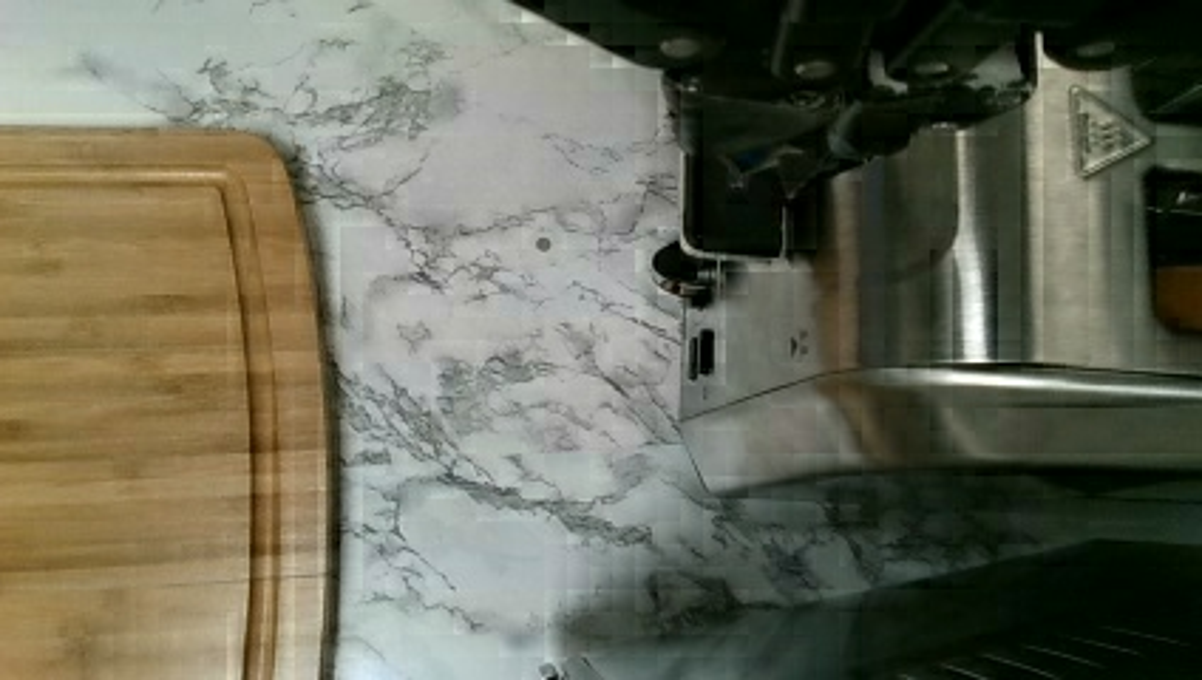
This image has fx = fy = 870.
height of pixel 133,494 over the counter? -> approximately 0.7 inches
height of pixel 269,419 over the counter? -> approximately 0.7 inches
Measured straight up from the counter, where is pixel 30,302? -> approximately 0.7 inches
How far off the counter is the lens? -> approximately 13.8 inches
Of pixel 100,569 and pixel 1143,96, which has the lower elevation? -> pixel 100,569
